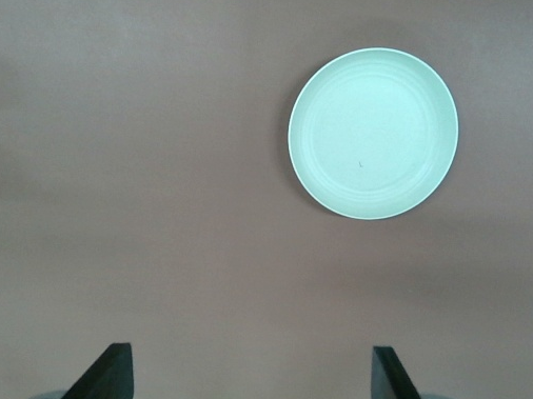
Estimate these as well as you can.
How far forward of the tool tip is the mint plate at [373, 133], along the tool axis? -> About 40.8 centimetres along the axis.
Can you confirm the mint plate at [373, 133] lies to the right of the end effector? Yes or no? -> yes
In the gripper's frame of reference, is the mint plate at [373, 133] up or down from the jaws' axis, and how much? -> Shift 11.4 centimetres up.
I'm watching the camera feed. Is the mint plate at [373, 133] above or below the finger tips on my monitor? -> The mint plate at [373, 133] appears above the finger tips in the shot.
